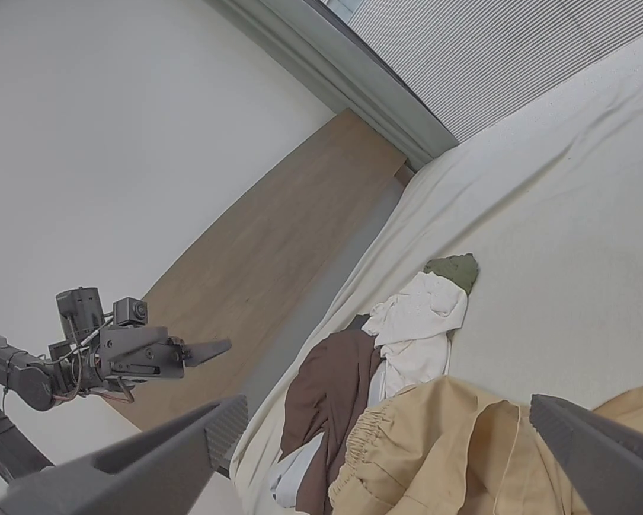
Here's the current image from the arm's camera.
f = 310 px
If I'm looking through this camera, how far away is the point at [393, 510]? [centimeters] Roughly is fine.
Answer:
22 centimeters
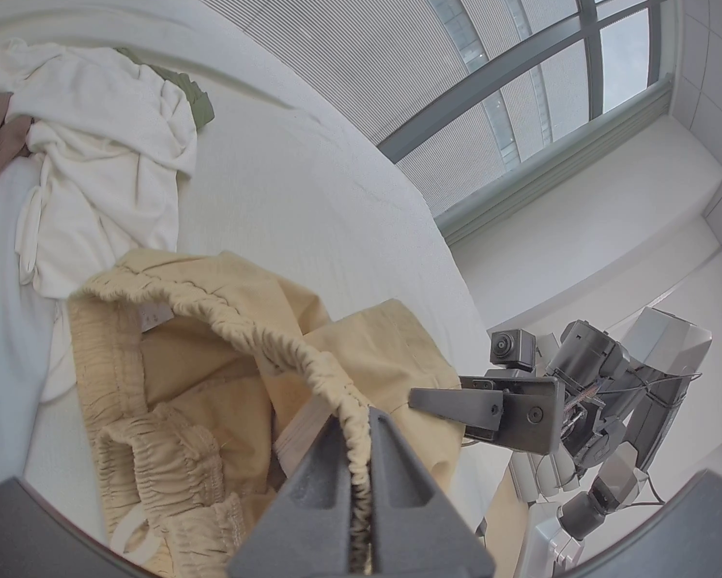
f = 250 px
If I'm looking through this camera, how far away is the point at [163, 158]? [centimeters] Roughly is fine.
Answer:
15 centimeters
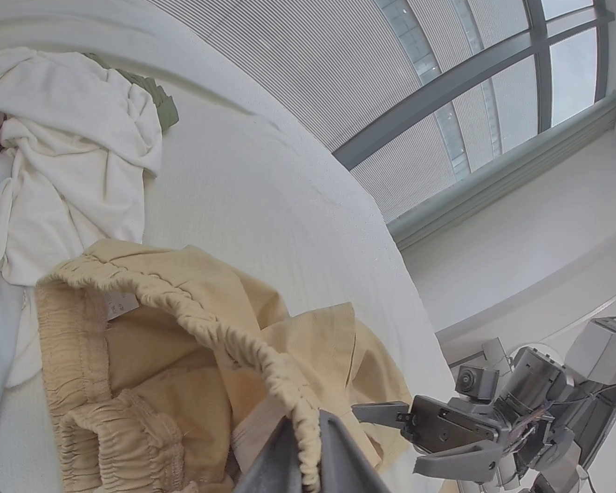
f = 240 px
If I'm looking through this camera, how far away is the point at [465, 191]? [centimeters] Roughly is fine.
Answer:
163 centimeters
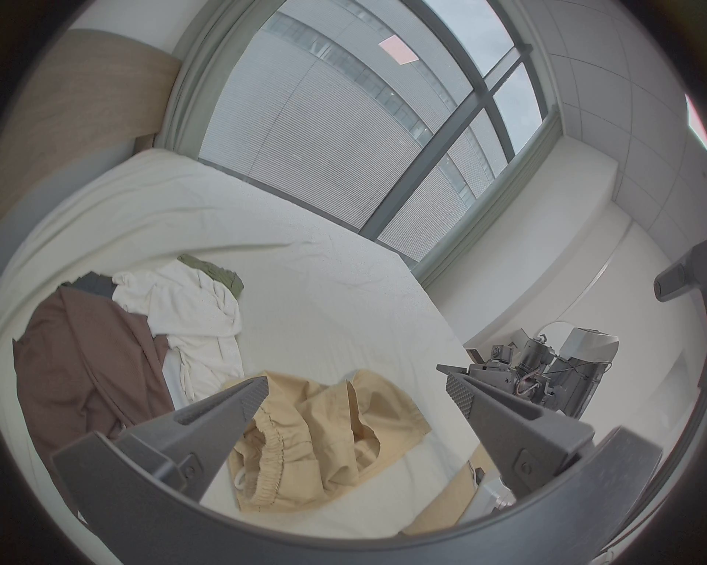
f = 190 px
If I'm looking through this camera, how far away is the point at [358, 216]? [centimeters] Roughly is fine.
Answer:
152 centimeters
